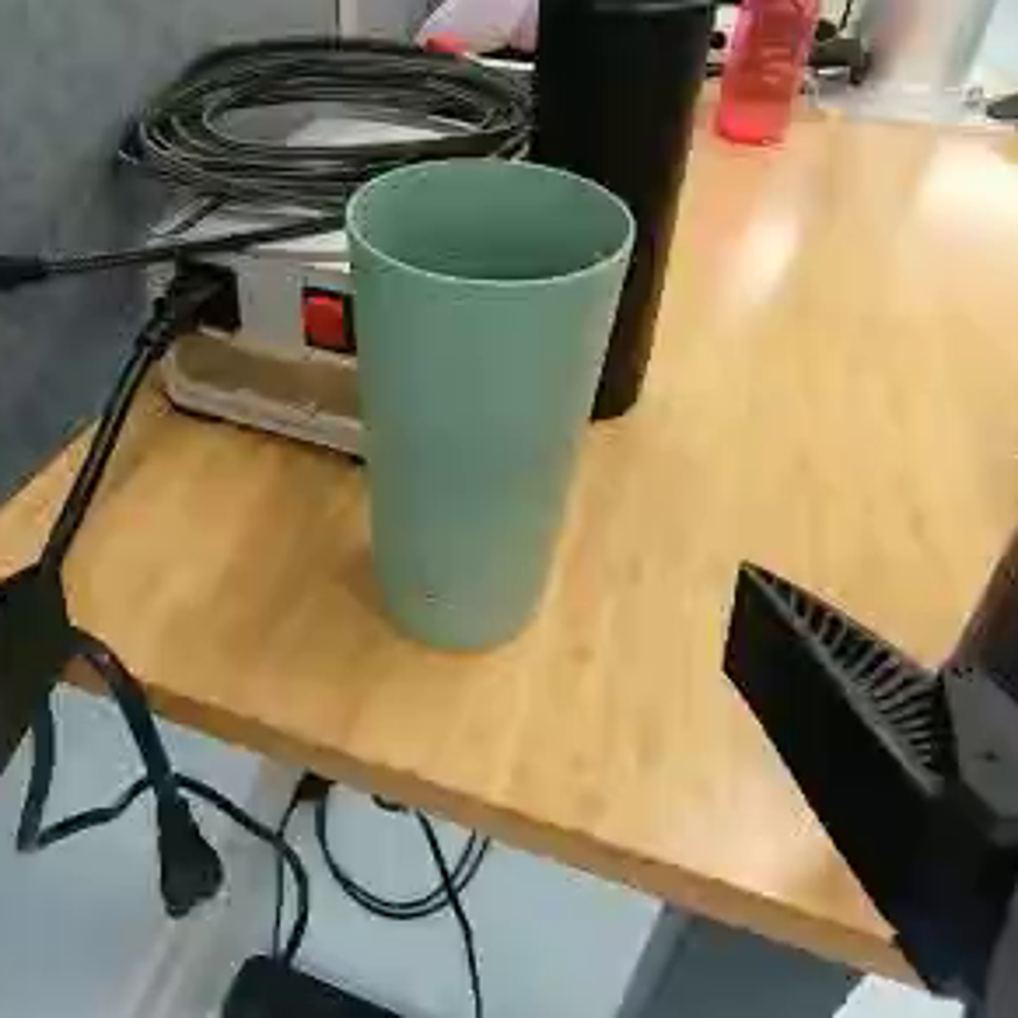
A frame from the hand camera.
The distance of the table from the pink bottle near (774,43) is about 30.3 cm.
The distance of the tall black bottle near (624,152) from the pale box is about 19.1 cm.
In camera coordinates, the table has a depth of 56.0 cm.
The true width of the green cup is 7.5 cm.
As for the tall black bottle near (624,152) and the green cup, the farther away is the tall black bottle.
